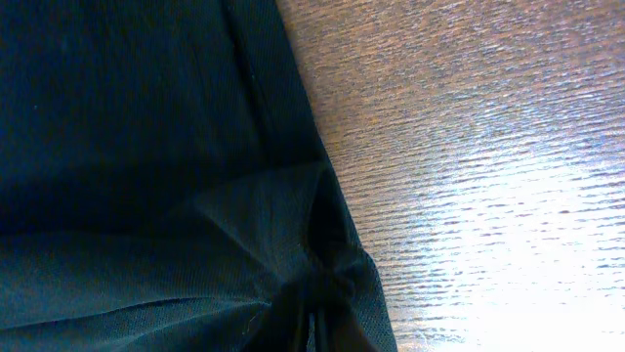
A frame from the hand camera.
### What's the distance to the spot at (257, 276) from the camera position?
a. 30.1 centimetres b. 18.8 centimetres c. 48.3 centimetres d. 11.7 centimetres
d. 11.7 centimetres

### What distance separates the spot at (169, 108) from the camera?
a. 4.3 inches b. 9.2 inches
a. 4.3 inches

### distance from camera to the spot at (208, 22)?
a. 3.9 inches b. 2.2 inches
a. 3.9 inches

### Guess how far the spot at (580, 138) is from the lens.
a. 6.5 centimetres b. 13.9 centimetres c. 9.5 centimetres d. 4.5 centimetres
c. 9.5 centimetres

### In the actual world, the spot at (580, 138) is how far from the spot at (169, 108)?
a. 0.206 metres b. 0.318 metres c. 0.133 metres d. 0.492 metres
c. 0.133 metres

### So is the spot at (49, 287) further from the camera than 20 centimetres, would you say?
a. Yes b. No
b. No

